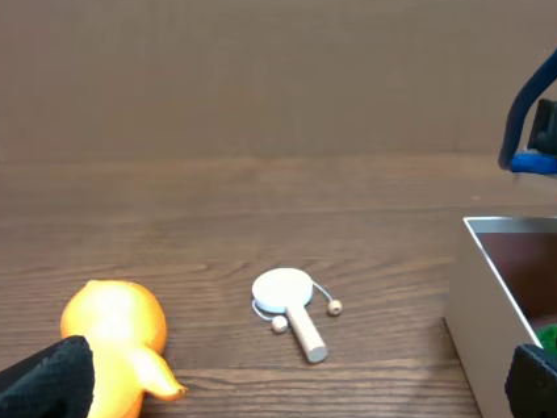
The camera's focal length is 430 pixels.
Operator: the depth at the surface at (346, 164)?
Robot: 58.1 centimetres
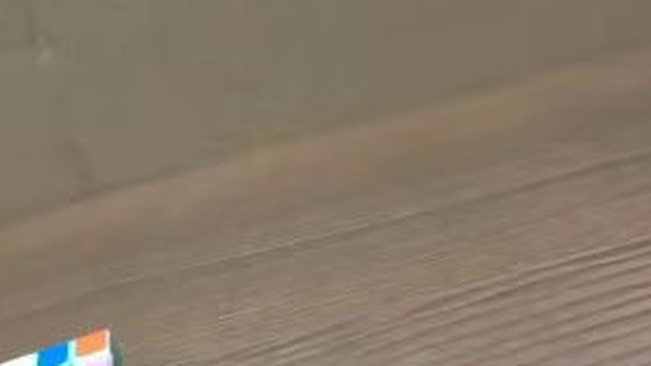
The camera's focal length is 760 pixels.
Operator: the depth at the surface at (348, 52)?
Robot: 60.8 centimetres
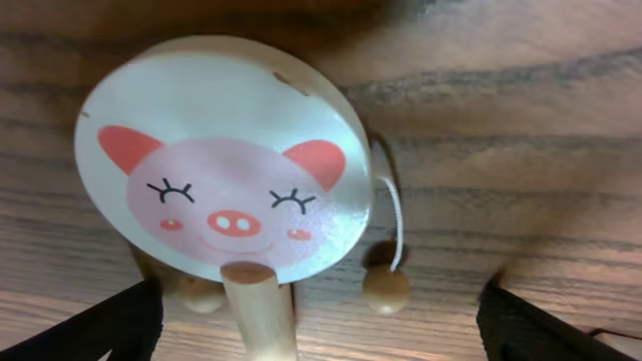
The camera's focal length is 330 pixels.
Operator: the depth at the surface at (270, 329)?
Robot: 8.5 centimetres
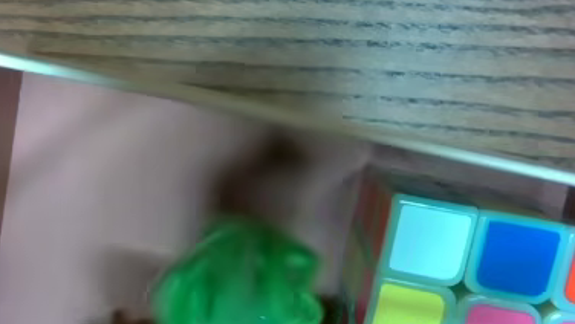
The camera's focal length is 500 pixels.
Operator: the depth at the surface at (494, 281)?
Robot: 11.3 centimetres
